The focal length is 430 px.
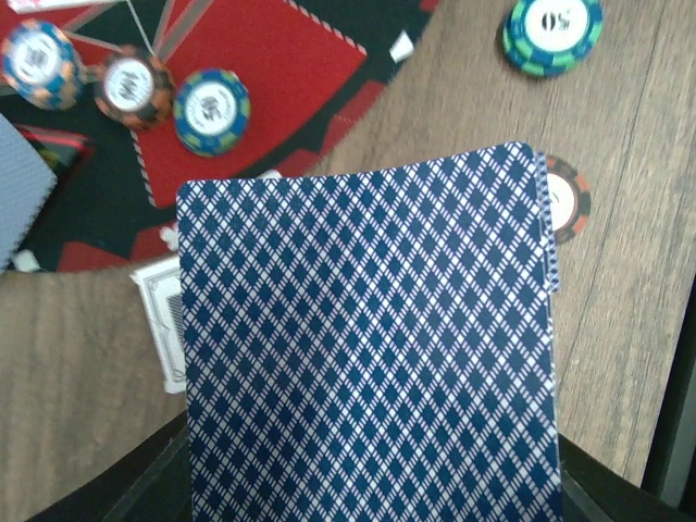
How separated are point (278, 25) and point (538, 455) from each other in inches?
9.09

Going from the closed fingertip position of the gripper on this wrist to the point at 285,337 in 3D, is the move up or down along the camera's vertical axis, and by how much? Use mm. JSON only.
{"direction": "up", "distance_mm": 23}

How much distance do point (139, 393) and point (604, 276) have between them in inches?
9.71

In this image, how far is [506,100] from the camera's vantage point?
0.21 metres

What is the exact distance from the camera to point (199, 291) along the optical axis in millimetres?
70

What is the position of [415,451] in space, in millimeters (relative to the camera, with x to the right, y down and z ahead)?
(9, 28, 63)

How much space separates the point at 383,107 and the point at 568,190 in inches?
3.80

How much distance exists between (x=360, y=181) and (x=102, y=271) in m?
0.22

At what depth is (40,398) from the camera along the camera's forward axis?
0.24 meters

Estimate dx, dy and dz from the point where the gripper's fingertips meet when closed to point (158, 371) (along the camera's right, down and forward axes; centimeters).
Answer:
(-10.7, 2.4, 13.6)

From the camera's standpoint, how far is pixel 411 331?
0.06 metres

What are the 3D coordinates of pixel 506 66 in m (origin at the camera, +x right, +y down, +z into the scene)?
(0.075, -0.096, 0.206)

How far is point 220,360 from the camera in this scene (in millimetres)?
69

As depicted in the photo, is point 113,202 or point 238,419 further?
point 113,202

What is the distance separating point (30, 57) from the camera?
22.3 centimetres

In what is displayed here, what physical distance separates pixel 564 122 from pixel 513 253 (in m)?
0.17

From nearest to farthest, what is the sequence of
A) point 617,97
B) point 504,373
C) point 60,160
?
point 504,373 < point 617,97 < point 60,160

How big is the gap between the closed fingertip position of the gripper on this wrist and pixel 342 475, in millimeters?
30

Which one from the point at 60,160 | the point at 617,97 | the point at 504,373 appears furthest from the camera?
the point at 60,160

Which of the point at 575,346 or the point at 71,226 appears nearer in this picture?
the point at 575,346

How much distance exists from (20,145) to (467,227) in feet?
0.85

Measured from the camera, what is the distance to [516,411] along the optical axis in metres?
0.06

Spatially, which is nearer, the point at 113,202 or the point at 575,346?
the point at 575,346

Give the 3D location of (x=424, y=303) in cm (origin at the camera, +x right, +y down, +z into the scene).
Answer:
(1.1, 0.6, 6.4)

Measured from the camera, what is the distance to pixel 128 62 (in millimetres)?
219

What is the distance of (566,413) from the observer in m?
0.20

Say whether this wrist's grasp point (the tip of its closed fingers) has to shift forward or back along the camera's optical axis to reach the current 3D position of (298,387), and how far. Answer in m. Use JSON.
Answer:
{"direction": "back", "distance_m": 0.028}
